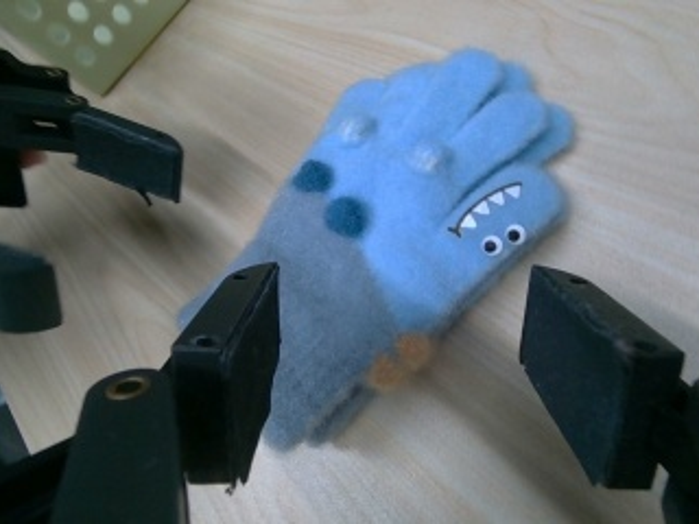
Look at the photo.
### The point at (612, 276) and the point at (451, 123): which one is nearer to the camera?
Going with the point at (612, 276).

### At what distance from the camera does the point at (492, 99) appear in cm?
Looks like 15.6 cm.

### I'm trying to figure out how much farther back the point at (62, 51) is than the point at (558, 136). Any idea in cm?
The point at (62, 51) is farther by 10.0 cm.

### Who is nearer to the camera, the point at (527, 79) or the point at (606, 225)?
The nearer one is the point at (606, 225).

